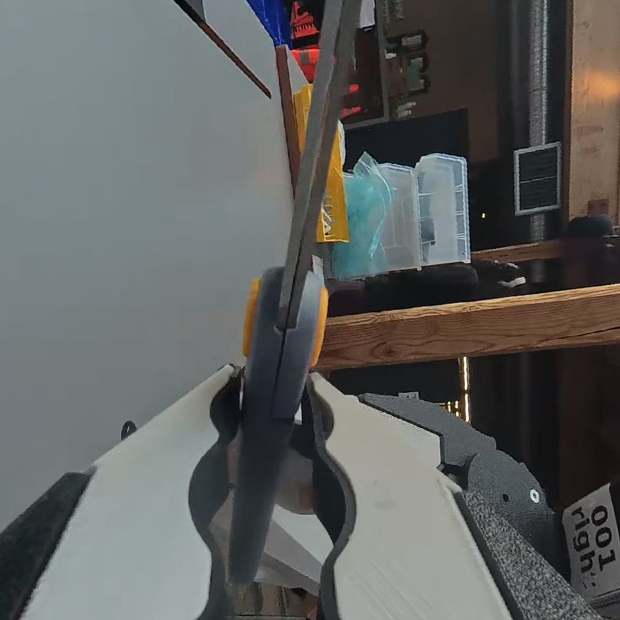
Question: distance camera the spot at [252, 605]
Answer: 2.987 metres

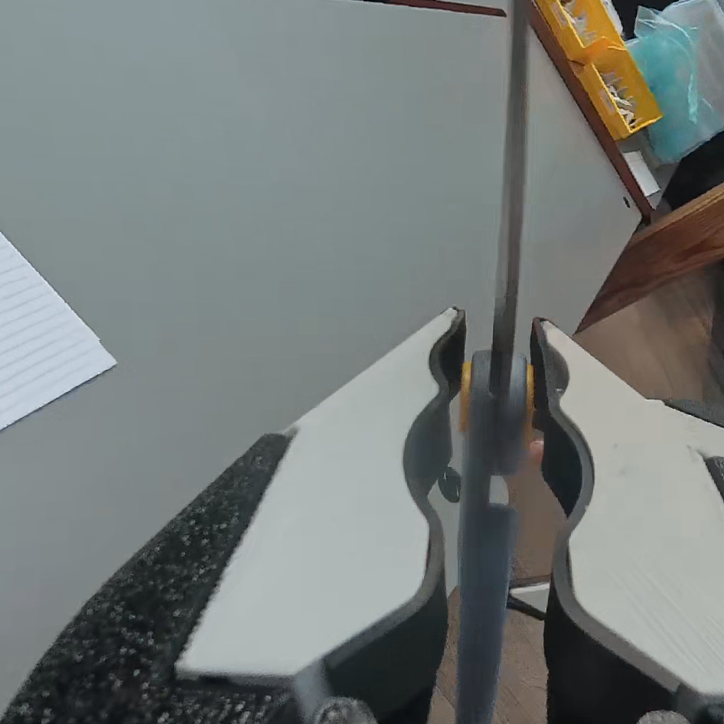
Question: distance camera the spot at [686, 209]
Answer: 1.780 metres

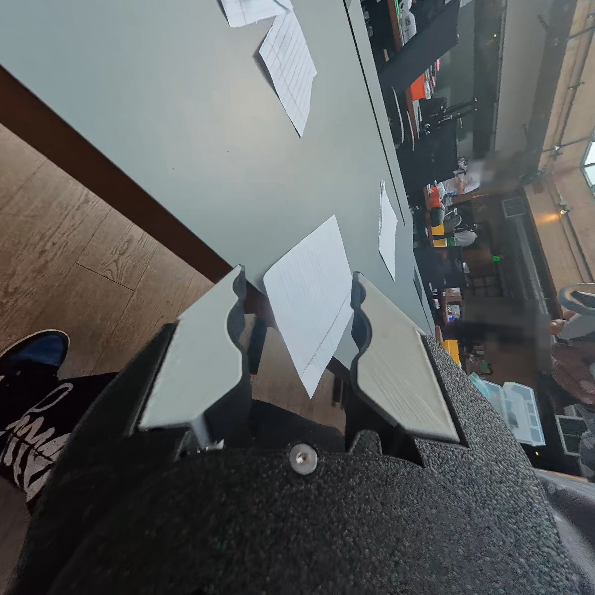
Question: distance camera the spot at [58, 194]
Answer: 0.675 metres

